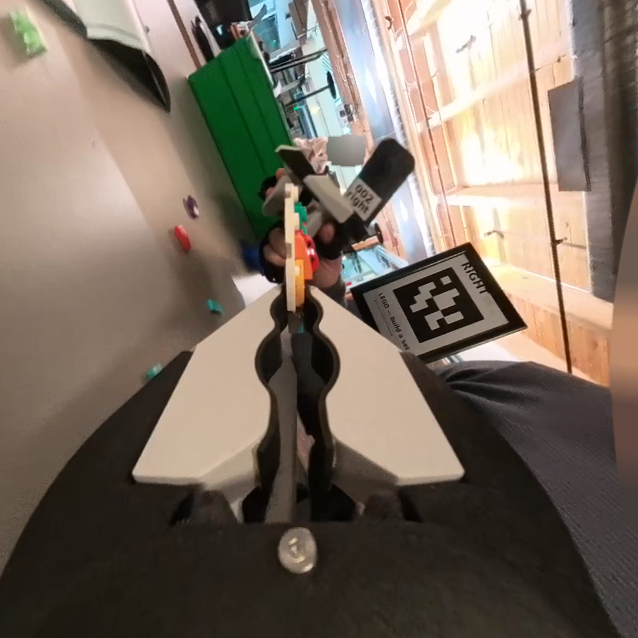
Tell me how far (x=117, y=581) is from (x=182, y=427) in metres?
0.030

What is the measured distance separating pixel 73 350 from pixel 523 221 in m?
5.486

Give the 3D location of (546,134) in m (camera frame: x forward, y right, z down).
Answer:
(3.488, 2.244, -1.828)

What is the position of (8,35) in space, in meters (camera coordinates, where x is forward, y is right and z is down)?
(0.131, -0.127, -0.115)

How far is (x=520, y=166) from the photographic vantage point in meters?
4.336

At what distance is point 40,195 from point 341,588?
15.0cm

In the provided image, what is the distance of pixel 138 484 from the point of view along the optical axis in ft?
0.199

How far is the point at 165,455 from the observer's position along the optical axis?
0.065 m

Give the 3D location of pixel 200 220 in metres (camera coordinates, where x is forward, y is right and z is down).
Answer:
(0.286, -0.104, -0.085)

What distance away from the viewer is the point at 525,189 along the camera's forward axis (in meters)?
4.125

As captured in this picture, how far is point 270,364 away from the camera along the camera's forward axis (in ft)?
0.329

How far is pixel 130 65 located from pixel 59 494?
1.037 ft

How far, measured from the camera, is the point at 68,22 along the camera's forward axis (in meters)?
0.183

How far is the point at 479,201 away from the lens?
479.5 cm

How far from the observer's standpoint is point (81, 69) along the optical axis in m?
0.178

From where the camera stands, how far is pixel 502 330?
2.451ft

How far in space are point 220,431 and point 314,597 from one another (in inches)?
1.41
